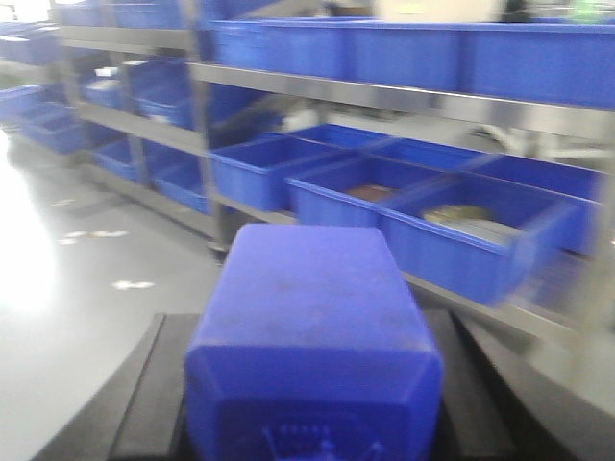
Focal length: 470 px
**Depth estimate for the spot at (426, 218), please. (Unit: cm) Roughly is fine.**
144 cm.

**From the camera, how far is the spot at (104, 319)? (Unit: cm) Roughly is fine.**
179 cm.

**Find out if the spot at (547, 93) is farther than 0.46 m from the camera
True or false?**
True.

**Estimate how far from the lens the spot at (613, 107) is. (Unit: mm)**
1001 mm.

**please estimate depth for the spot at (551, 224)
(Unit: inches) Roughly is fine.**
50 in.

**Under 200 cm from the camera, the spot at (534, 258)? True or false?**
True.

